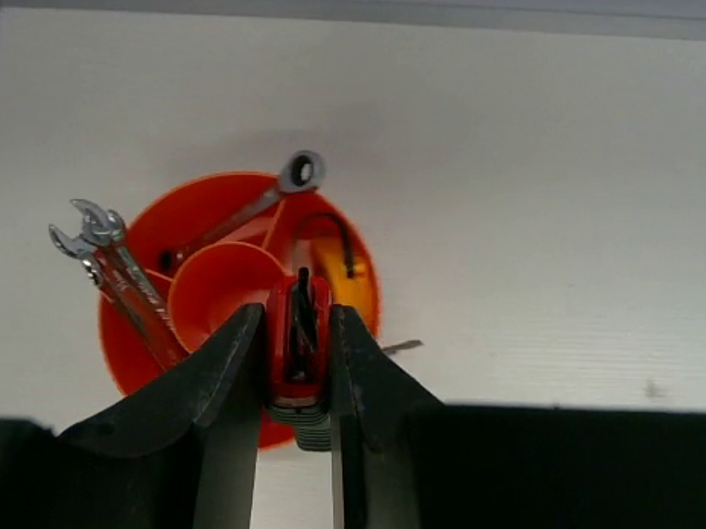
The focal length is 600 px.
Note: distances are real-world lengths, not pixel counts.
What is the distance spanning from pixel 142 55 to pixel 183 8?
4.8 cm

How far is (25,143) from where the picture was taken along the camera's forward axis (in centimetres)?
41.3

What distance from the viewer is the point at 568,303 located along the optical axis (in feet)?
1.352

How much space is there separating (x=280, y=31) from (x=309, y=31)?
2.1 cm

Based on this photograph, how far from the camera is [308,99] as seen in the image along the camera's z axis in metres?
0.426

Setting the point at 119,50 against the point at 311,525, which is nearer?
the point at 311,525

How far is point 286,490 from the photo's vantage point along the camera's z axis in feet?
1.269

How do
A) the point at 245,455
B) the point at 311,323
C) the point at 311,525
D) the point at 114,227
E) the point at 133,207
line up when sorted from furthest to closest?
the point at 133,207 → the point at 311,525 → the point at 114,227 → the point at 311,323 → the point at 245,455

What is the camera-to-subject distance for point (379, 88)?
1.408 feet

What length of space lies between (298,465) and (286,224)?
0.167 m

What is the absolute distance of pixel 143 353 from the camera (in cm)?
31.8

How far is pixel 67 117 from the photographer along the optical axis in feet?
1.369

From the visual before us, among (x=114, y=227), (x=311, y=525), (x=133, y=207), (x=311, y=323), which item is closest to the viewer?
(x=311, y=323)

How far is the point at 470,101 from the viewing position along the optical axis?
431mm

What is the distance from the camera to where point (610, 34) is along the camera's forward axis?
1.455 ft

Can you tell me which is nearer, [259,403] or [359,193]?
[259,403]

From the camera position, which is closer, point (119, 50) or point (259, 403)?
point (259, 403)

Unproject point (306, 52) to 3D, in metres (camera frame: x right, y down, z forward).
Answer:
(-0.034, -0.156, 0.432)

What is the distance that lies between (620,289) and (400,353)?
15.6 centimetres

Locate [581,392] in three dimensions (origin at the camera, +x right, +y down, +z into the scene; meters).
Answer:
(0.151, 0.085, 0.404)

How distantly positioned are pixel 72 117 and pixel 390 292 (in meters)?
0.262

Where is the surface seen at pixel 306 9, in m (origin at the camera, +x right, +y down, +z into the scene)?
(-0.035, -0.191, 0.438)

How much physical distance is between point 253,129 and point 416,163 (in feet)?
0.388
